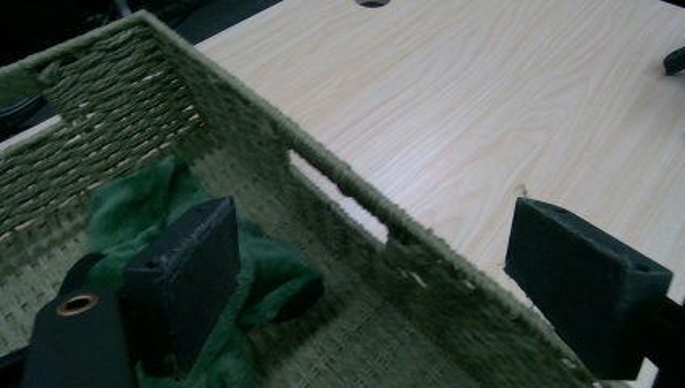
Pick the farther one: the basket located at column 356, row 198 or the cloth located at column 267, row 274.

The cloth.

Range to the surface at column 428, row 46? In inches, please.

16.2in.

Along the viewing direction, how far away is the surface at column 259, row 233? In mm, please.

238mm.

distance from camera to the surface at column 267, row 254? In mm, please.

209mm.

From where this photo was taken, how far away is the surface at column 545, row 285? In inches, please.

3.3in.

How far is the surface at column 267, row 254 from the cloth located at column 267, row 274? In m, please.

0.012m.

